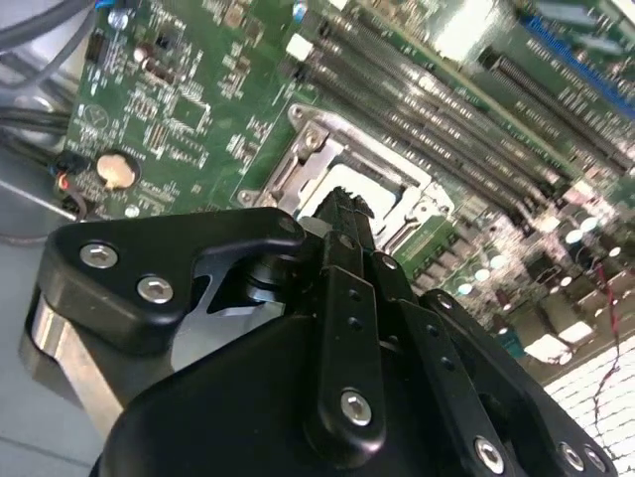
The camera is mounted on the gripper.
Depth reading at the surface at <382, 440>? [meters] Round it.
I'd say 0.06 meters.

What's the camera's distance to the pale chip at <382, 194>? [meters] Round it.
About 0.20 meters from the camera.

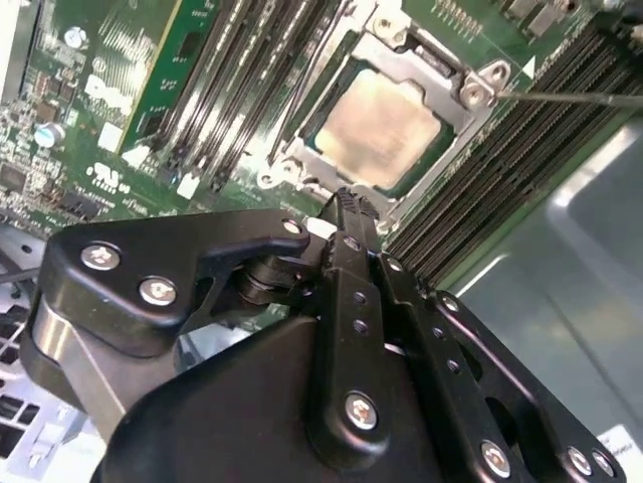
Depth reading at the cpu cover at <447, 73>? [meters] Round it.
I'd say 0.16 meters.

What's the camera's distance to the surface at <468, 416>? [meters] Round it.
About 0.07 meters from the camera.

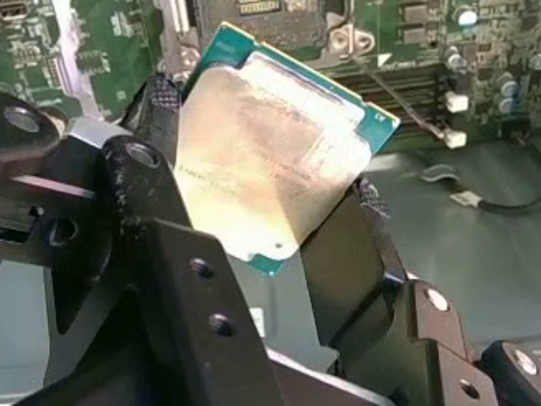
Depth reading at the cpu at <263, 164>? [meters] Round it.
I'd say 0.14 meters.

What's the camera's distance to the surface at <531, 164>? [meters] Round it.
About 0.33 meters from the camera.

